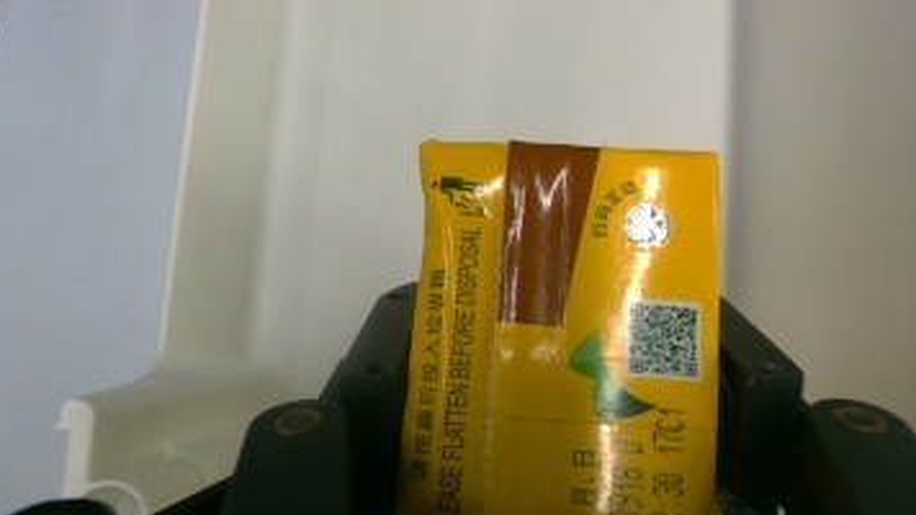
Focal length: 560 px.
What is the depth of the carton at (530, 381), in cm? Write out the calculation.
Real size ≈ 4.0 cm
Edge pixels: (410, 376), (716, 391)
Apparent size = √((716 - 410)² + (391 - 376)²) = 306 px
Depth = focal length × real size / apparent size = 560 × 4.0 / 306 = 7.3 cm
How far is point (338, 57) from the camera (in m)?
0.214
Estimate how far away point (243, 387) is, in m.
0.183
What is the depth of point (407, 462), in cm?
7.3
